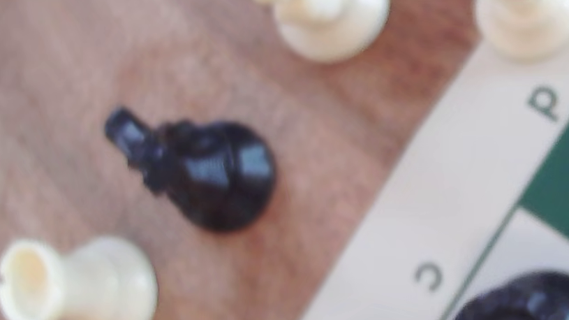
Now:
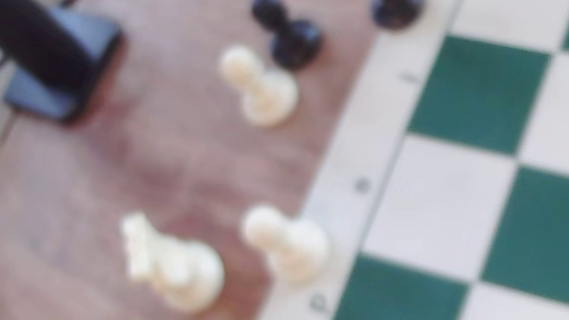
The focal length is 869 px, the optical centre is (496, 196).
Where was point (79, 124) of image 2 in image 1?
out of view
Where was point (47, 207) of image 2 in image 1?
out of view
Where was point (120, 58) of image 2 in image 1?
out of view
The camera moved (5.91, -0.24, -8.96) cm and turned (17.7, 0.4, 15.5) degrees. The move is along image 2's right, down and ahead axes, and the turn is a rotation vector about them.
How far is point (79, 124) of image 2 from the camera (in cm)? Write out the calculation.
Same point in image 1: out of view, so can't triangulate
Depth ≈ 28.3 cm
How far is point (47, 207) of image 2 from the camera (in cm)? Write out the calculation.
Same point in image 1: out of view, so can't triangulate
Depth ≈ 27.4 cm
